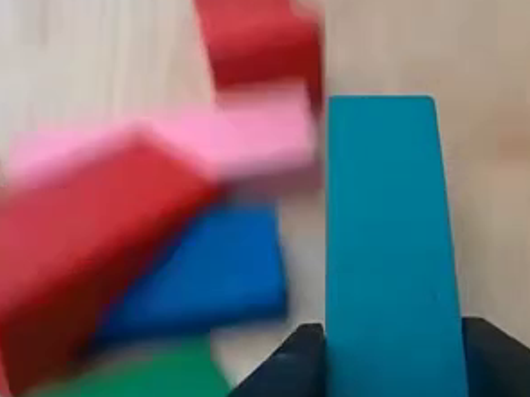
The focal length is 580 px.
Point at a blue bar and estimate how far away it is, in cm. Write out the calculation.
Pixel: (390, 254)
Endpoints: (328, 270), (454, 267)
Apparent span = sqrt((454 - 328)^2 + (270 - 267)^2) = 126 px
Real span: about 2.3 cm
Distance = focal length * real span / apparent span = 580 * 2.3 / 126 = 10.6 cm
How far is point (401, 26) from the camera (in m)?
0.190
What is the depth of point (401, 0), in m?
0.197
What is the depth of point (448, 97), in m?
0.173
